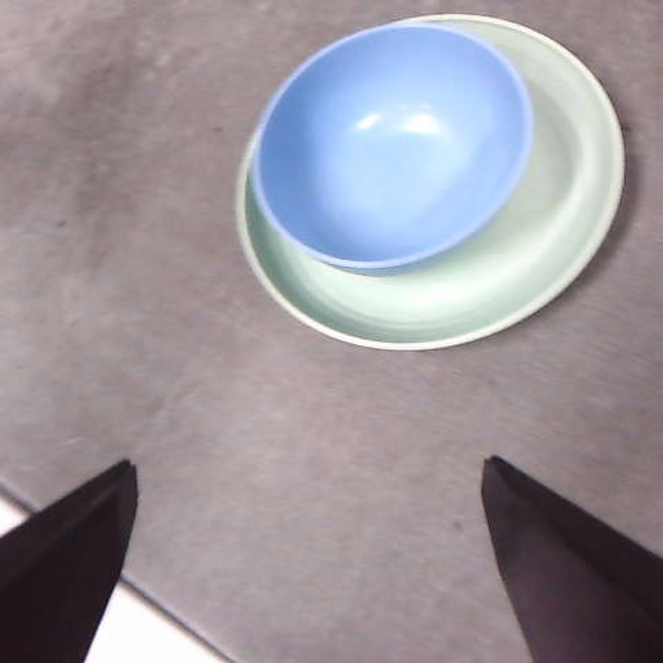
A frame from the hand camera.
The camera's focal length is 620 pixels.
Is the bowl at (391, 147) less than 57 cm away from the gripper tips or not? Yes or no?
yes
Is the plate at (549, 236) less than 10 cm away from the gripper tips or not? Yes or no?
no
